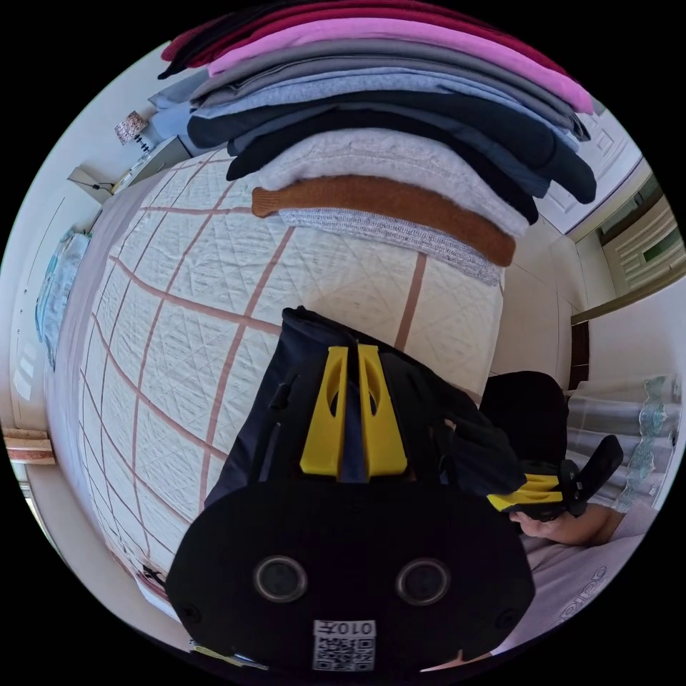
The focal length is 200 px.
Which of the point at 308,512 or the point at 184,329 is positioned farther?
the point at 184,329

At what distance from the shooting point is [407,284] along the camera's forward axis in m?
0.26

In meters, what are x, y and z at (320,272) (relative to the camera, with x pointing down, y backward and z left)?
(-0.115, -0.280, 0.039)

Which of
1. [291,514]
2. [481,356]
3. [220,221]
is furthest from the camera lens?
[220,221]

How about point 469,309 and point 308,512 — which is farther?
point 469,309

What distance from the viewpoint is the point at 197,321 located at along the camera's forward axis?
0.27m

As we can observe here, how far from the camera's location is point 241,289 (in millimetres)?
280

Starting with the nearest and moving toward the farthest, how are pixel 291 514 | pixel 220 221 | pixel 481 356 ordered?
pixel 291 514, pixel 481 356, pixel 220 221

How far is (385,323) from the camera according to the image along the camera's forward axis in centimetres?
26.0

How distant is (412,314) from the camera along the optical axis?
25.9 centimetres

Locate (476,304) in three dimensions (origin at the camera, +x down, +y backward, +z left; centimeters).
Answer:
(-7.0, -25.9, -19.4)

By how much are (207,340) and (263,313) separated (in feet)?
0.34

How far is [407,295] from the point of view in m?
0.26

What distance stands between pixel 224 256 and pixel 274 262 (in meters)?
0.11

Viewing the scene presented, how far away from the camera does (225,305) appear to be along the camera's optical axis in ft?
0.91

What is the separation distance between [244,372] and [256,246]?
0.21m

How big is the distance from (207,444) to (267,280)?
267 millimetres

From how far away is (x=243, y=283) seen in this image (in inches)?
11.11

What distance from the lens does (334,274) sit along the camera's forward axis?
0.906 ft

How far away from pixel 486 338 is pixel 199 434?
463mm

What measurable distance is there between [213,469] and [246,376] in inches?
6.32

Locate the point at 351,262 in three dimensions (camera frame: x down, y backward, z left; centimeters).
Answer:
(-12.7, -27.2, -0.7)
